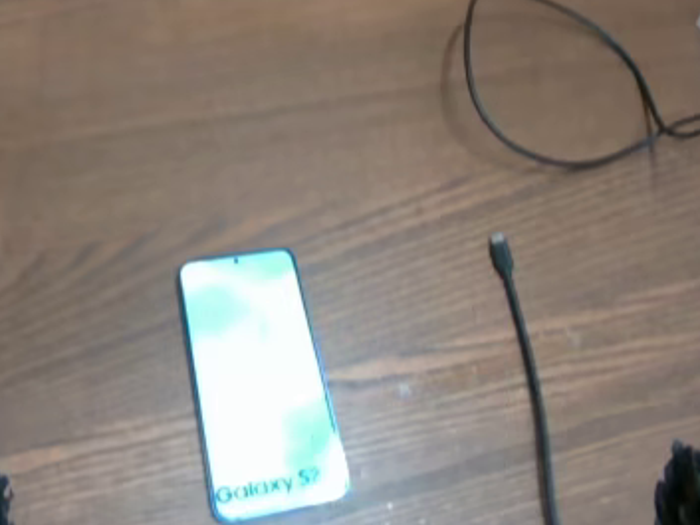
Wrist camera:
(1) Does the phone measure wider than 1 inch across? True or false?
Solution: True
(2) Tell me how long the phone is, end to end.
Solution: 6.1 inches
